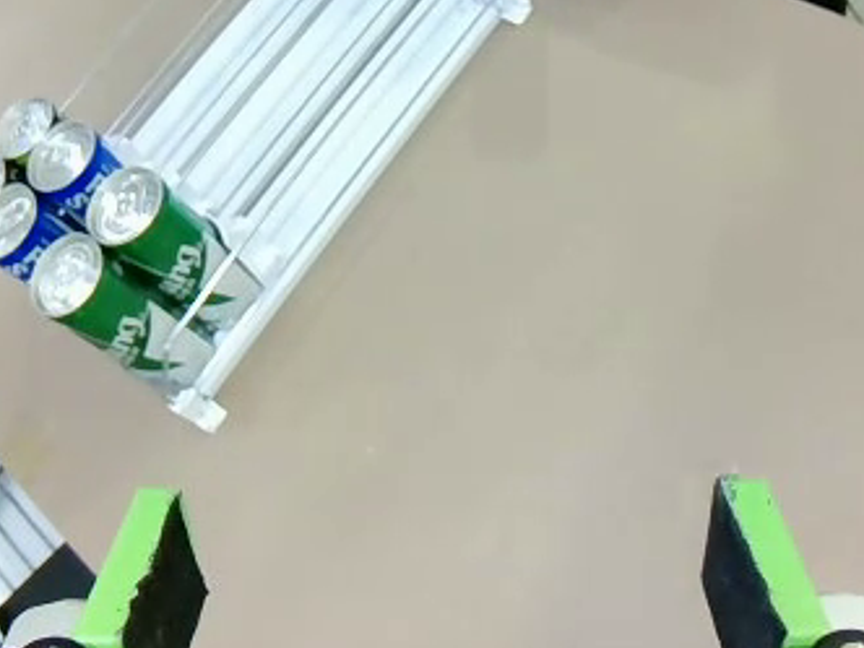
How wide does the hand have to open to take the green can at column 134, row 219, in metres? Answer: ~0.048 m.
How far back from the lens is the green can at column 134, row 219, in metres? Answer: ~0.511 m.
